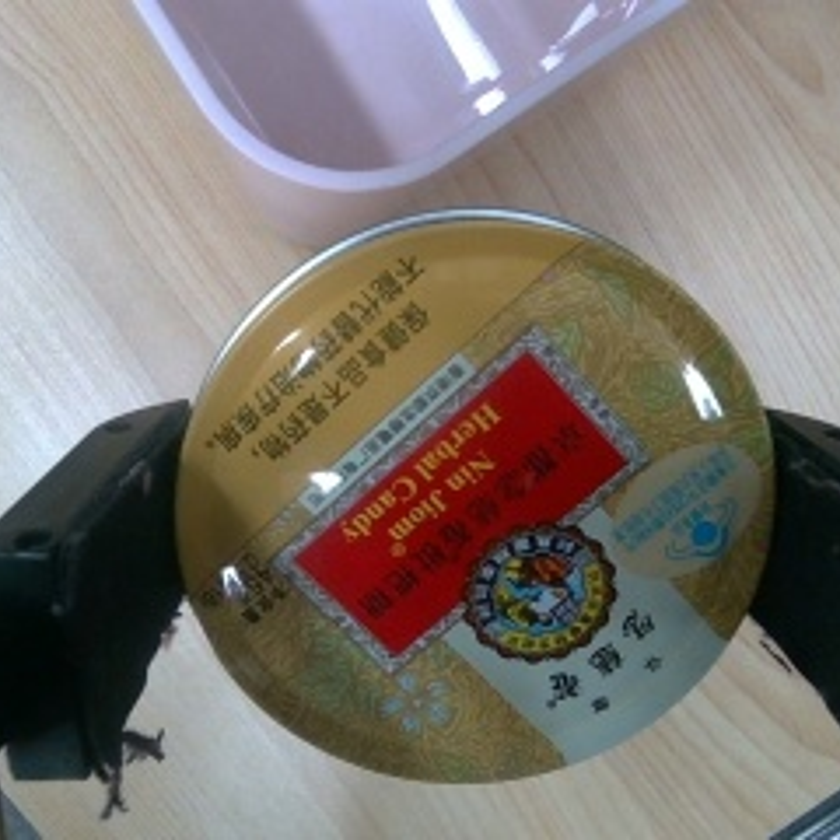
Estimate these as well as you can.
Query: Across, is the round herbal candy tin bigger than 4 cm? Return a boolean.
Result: true
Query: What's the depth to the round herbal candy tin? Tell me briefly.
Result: 8.1 cm, roughly.
